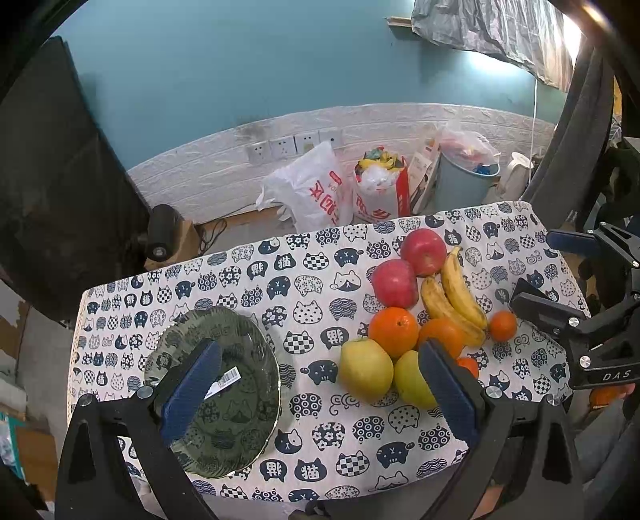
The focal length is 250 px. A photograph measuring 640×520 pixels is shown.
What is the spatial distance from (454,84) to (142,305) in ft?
3.745

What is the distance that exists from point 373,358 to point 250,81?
0.785 metres

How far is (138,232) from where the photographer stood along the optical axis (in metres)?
0.779

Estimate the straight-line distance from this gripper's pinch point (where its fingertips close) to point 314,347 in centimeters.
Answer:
20.2

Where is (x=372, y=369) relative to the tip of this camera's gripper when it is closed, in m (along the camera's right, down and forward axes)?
(0.059, 0.073, 0.116)

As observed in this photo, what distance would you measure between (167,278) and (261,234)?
57.5 cm

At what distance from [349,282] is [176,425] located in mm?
334

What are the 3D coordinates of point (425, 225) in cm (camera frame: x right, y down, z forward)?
(19.4, -8.0, 41.2)

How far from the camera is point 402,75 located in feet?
1.908

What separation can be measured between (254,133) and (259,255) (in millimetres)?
539

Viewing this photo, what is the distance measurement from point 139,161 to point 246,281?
0.754 meters

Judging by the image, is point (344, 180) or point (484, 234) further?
point (344, 180)

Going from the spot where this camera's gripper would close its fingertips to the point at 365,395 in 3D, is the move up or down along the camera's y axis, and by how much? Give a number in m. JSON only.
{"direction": "down", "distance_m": 0.104}

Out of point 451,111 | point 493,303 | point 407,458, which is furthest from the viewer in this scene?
point 451,111

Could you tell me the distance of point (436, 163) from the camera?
2.449 feet

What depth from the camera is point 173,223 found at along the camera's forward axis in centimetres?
85.6

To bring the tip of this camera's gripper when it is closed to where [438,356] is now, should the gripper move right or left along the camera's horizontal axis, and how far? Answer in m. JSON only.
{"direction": "right", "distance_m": 0.053}

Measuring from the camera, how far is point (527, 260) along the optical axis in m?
0.355

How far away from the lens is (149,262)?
804 millimetres

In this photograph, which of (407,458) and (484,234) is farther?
(484,234)

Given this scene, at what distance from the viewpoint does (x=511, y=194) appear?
83.7cm

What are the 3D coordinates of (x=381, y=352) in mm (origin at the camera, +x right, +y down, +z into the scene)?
(71, 94, 264)

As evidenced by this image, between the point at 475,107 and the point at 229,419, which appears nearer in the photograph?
the point at 229,419

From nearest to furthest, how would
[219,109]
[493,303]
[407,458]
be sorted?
[407,458] → [493,303] → [219,109]

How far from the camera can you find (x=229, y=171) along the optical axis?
815 millimetres

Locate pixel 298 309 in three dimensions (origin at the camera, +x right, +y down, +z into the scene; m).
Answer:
(-0.028, 0.057, 0.349)

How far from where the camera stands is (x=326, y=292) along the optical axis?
36.6cm
